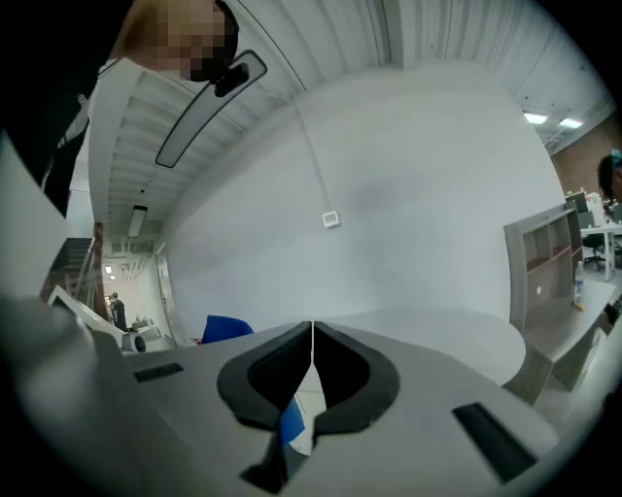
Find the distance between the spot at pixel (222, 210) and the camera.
About 130.0 cm

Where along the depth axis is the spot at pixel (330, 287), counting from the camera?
About 87.5 cm

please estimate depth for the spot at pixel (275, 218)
About 103.1 cm

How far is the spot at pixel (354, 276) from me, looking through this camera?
About 81.8 cm

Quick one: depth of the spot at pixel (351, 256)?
About 82.3 cm

